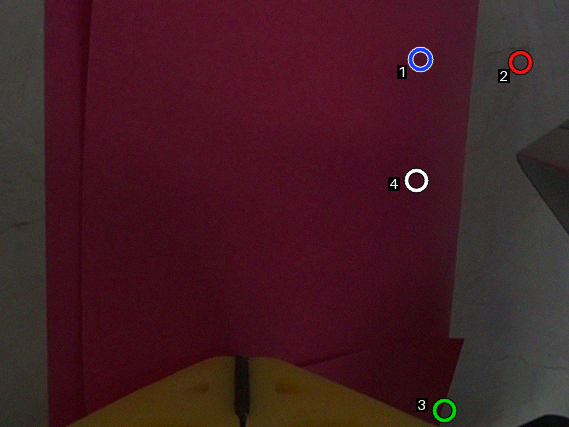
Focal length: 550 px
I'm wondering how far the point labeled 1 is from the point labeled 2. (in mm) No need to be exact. 52
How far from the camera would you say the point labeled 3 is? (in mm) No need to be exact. 150
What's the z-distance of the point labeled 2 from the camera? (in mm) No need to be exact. 161
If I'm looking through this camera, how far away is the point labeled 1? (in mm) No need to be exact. 127
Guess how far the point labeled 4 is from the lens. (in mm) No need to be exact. 129
